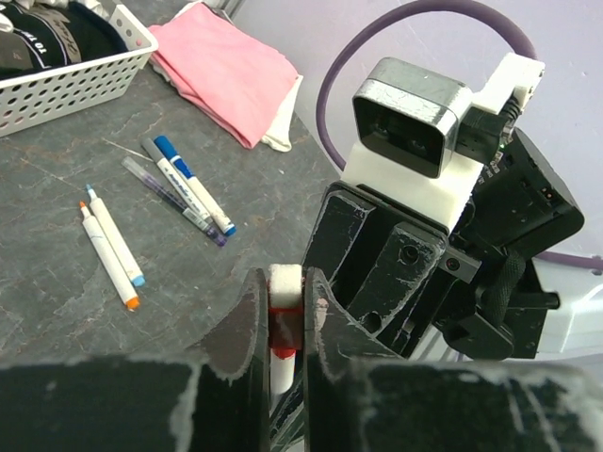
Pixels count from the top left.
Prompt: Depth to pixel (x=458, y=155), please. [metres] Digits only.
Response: 0.180

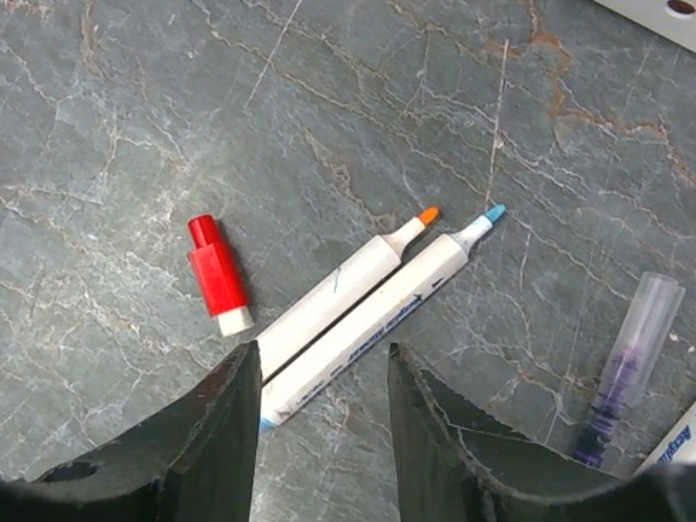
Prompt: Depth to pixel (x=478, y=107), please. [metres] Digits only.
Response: 0.215

